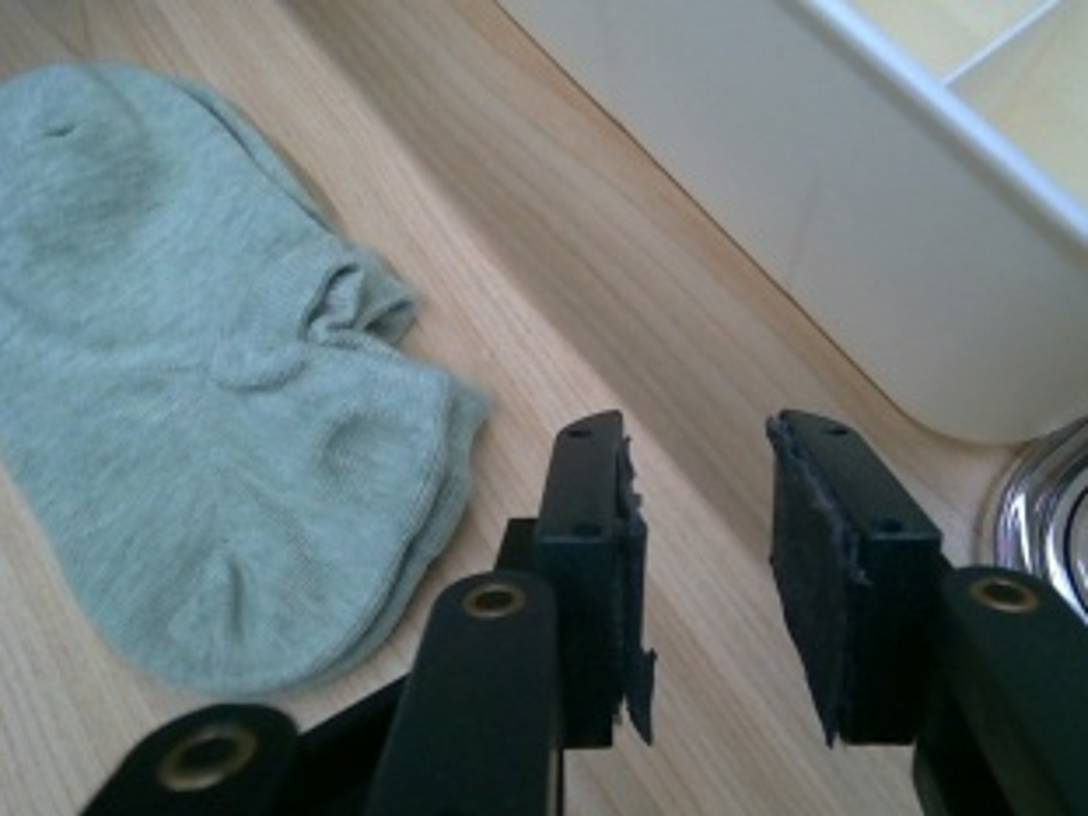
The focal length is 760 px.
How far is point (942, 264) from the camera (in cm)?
10.7
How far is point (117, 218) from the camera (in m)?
0.169
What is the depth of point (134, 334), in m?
0.164
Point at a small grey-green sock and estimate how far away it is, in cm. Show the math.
Pixel: (236, 446)
Edge pixels: (18, 481), (357, 251)
Span in the image = √((357 − 18)² + (481 − 251)²) = 410 px
True span ≈ 8.4 cm
Distance = focal length × true span ÷ span in the image = 760 × 8.4 ÷ 410 = 15.6 cm
